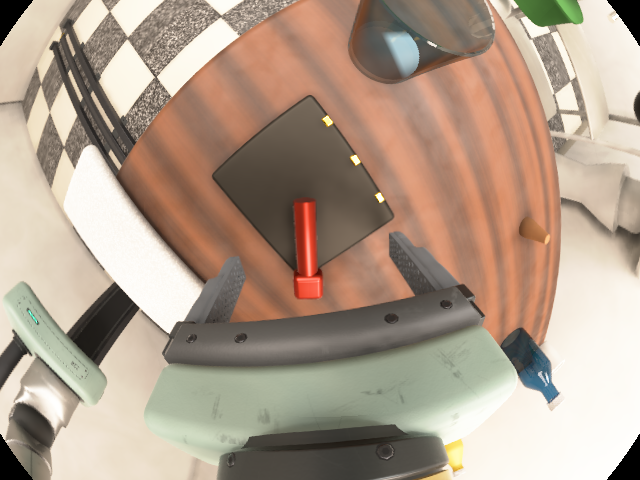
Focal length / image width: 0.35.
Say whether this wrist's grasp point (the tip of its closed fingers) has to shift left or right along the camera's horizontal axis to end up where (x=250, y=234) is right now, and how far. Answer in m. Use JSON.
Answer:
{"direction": "left", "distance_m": 0.056}

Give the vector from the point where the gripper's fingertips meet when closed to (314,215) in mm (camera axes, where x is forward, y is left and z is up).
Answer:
(-11, 0, 29)

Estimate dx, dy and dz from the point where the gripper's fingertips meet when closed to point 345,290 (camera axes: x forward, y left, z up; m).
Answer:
(0.052, -0.029, -0.037)

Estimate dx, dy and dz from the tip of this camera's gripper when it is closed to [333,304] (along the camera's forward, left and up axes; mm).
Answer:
(59, -17, -53)

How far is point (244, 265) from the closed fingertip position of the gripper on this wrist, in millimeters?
75

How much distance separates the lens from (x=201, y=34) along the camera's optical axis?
1.919 feet

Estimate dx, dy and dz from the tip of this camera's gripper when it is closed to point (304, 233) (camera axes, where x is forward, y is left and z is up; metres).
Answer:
(-0.009, 0.007, 0.016)

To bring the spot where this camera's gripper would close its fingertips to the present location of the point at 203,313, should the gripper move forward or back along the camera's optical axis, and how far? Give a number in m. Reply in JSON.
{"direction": "back", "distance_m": 0.062}

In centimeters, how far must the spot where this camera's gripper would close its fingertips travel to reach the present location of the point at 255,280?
7.6

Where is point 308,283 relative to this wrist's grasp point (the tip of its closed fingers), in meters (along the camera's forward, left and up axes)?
(0.005, 0.005, -0.021)

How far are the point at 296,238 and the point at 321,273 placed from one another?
0.117ft

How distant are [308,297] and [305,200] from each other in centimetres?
7.6

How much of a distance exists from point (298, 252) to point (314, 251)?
0.01m

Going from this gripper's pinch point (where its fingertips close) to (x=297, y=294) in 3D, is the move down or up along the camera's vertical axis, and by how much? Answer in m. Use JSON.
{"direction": "down", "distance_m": 0.031}

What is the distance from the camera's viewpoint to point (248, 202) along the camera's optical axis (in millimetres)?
167

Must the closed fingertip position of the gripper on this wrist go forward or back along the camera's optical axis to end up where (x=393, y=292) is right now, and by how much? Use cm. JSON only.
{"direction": "forward", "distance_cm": 5.7}

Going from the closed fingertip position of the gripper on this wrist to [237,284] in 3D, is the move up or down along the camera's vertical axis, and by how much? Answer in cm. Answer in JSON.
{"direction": "down", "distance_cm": 1.9}

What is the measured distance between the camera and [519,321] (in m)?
0.28

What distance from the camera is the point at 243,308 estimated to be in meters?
0.22

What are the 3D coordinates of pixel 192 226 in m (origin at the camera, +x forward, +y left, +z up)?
(0.180, 0.115, 0.012)
